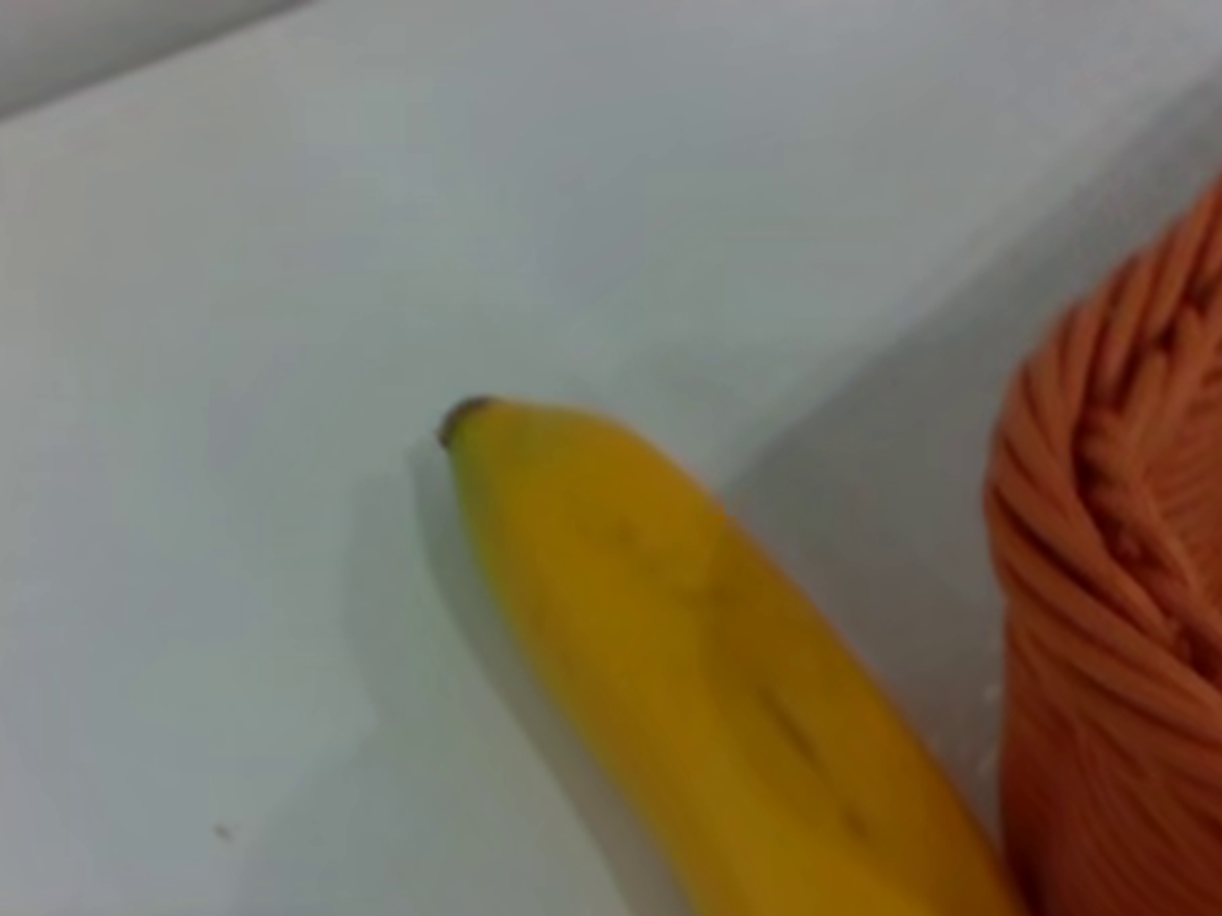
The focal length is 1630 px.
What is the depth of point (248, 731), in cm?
24.2
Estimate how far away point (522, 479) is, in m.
0.242
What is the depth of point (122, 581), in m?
0.251
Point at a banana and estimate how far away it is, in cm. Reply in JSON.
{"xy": [825, 860], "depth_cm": 20.7}
